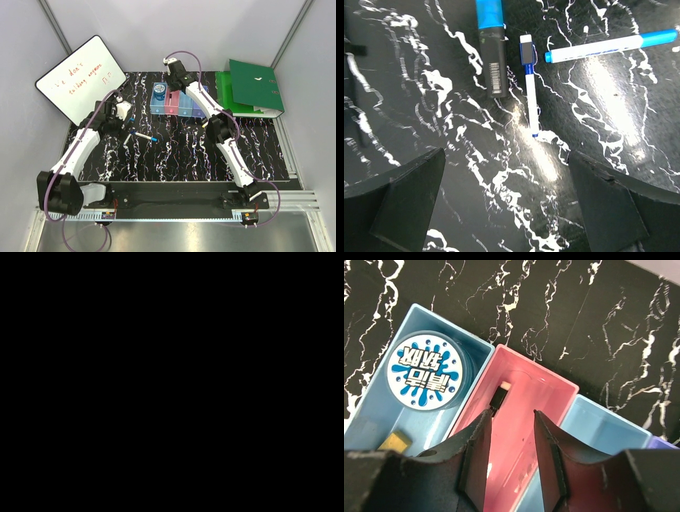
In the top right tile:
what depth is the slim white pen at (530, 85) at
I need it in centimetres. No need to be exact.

Around 24 centimetres

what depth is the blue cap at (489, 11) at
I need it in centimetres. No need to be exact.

Around 22 centimetres

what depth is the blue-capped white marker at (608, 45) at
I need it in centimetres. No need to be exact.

Around 22 centimetres

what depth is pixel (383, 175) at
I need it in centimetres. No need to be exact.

Around 9 centimetres

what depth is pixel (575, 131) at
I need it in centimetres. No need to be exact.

Around 25 centimetres

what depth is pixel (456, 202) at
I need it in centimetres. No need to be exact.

Around 30 centimetres

